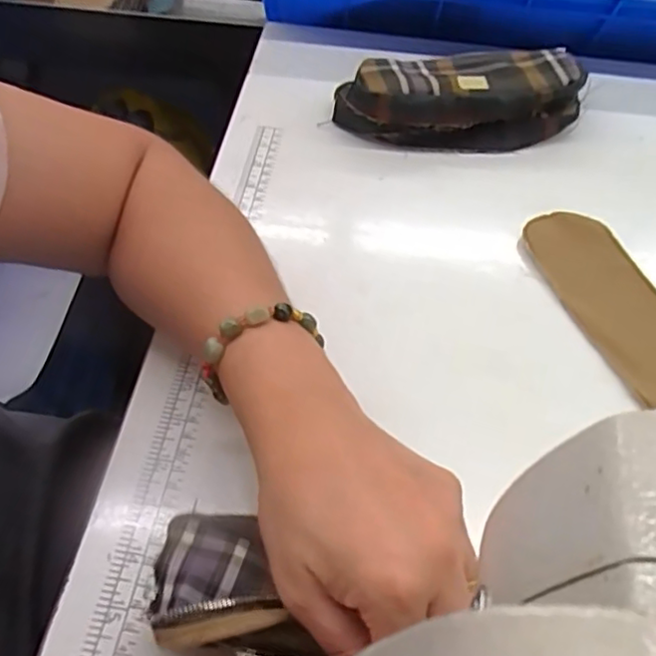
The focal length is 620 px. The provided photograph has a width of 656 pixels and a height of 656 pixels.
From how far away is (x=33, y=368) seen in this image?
2.636ft

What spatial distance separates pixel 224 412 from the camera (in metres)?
0.360

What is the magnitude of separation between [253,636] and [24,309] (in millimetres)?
685

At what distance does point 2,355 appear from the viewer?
2.608ft

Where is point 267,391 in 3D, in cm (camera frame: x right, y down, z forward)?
(-2.8, 2.9, 28.2)

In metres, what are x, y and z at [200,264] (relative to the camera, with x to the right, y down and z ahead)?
(-0.069, -0.034, 0.335)

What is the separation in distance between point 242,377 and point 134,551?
106mm

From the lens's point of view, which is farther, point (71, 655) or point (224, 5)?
point (224, 5)

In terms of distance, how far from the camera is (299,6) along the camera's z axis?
60.0 centimetres

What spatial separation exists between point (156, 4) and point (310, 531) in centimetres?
66.7

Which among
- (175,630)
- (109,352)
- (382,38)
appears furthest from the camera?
(109,352)

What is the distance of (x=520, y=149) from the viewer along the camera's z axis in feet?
1.688

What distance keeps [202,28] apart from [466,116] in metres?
0.296

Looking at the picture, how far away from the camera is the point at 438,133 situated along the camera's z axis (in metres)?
0.494

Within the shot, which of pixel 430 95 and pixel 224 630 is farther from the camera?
pixel 430 95

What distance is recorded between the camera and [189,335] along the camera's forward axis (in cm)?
33.3

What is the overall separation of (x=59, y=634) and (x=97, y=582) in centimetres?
2.6

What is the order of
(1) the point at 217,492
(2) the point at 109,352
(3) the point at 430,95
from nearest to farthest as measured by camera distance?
(1) the point at 217,492 < (3) the point at 430,95 < (2) the point at 109,352

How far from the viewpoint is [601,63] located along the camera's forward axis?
605mm

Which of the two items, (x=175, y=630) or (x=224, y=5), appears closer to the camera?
(x=175, y=630)

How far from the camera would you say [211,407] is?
1.181ft

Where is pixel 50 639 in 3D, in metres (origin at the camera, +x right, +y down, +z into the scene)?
(-0.127, 0.142, 0.282)

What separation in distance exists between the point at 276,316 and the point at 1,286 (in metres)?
0.650
